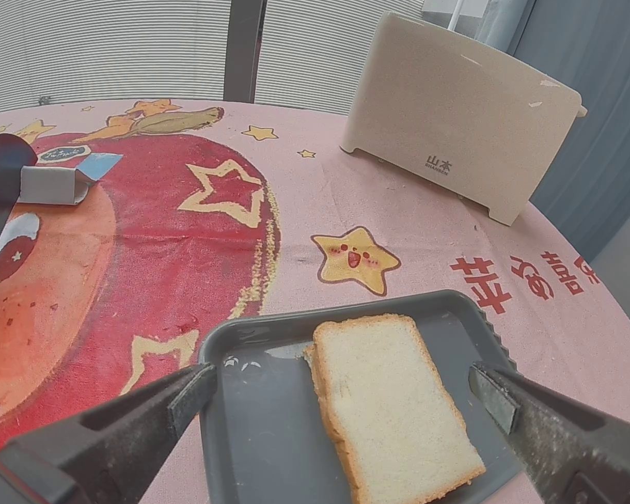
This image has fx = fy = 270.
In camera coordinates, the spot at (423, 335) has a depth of 15cm.
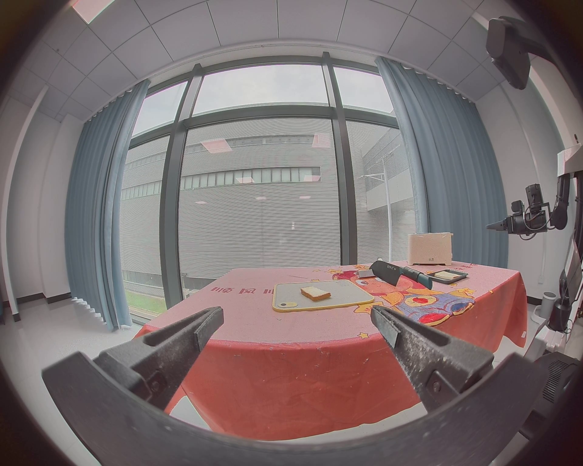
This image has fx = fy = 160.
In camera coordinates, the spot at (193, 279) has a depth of 121cm.
